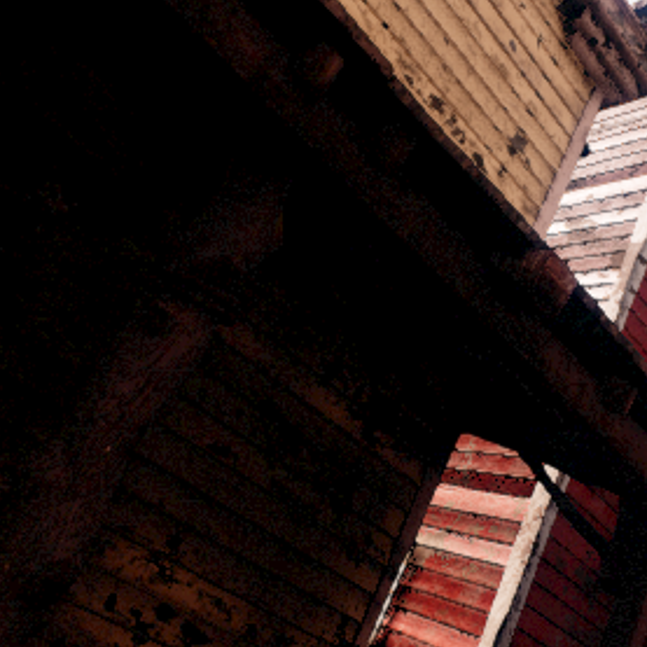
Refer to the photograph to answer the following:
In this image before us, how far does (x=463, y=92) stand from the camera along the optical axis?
240 inches

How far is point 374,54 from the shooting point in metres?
2.50

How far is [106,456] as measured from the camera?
233 cm

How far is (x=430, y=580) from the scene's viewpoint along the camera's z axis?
7.02 meters

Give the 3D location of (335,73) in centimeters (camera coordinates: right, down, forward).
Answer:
(4, -82, 253)

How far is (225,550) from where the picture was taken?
4.60 meters

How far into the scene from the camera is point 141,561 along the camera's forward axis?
4278 mm

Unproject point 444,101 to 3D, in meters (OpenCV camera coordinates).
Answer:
(0.97, -1.73, 5.97)

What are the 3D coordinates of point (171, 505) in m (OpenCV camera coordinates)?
(-0.89, 1.09, 4.40)

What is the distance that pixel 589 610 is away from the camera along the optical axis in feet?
22.6

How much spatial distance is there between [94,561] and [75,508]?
207 cm

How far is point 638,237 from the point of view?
7.79m

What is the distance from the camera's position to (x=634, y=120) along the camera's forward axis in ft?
29.7
